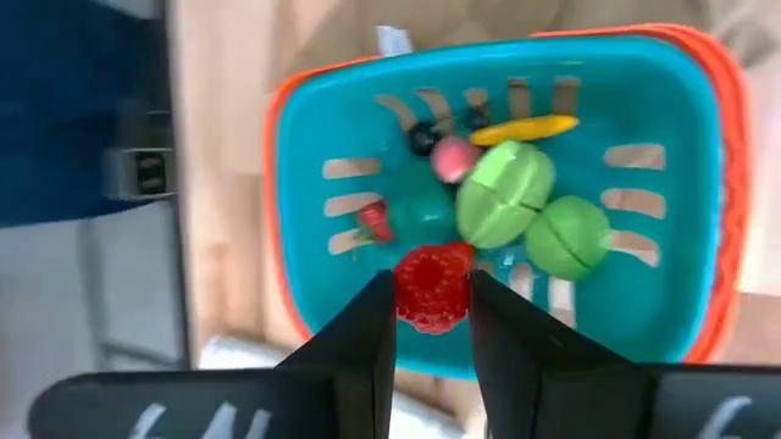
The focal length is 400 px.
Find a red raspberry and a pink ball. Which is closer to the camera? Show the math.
Red raspberry: pixel (430, 289), depth ≈ 10.3 cm
Pink ball: pixel (454, 156), depth ≈ 25.6 cm
Depths: 10.3 < 25.6
Answer: red raspberry
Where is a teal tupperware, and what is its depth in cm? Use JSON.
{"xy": [306, 135], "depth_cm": 24.6}
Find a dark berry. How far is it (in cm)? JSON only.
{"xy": [424, 140], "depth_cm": 27.3}
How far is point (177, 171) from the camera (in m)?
0.388
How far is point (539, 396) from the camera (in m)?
0.062
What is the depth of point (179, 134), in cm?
37.9
